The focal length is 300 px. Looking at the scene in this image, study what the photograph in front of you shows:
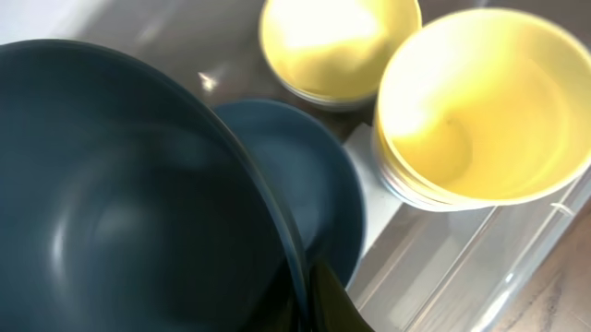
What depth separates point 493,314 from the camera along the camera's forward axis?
9.22 inches

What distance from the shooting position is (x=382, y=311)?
246mm

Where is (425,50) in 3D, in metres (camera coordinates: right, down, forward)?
(0.058, -0.053, 0.136)

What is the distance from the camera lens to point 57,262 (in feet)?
0.445

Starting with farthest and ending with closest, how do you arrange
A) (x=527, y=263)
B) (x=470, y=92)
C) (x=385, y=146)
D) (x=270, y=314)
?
(x=527, y=263), (x=470, y=92), (x=385, y=146), (x=270, y=314)

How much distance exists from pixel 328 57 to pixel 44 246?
23.6cm

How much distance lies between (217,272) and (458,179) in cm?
15.0

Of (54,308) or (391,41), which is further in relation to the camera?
(391,41)

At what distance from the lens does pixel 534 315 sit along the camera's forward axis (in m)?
0.230

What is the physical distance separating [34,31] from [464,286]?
480 mm

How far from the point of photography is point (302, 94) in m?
0.216

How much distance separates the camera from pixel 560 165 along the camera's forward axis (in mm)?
109

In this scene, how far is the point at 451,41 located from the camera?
0.441 ft

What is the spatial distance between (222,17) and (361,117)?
18.8 centimetres

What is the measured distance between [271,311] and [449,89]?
162mm

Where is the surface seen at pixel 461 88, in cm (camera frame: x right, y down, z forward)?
(9.2, -4.4, 16.7)

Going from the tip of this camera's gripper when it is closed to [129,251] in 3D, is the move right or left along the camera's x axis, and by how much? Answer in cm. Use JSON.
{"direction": "left", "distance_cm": 7.8}

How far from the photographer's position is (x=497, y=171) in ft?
0.500

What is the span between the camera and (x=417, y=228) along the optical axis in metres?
0.254

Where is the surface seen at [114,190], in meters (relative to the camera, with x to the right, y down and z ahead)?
(-0.086, 0.011, 0.140)

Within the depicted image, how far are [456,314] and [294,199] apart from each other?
160mm

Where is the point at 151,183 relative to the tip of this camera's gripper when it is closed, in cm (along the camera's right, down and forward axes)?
(-6.6, -2.6, 4.3)

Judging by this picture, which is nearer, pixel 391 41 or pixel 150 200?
pixel 150 200

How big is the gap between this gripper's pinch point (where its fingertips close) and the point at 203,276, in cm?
5.9

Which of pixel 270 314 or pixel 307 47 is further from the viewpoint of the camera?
pixel 307 47

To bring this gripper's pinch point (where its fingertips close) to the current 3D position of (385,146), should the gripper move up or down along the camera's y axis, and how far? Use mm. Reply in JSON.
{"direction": "up", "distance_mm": 43}

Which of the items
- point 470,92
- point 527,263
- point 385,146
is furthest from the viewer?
point 527,263
